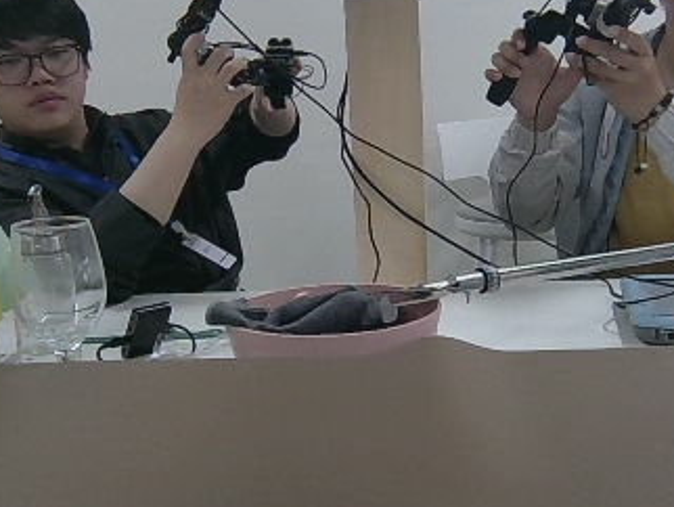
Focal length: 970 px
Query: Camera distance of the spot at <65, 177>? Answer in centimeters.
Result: 152.4
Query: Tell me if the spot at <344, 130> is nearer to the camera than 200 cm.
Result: Yes.
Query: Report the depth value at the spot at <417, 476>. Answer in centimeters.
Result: 48.8
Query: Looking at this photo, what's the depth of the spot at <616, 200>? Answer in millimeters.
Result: 1556
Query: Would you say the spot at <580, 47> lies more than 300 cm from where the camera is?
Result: No.
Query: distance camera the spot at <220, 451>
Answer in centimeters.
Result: 53.5
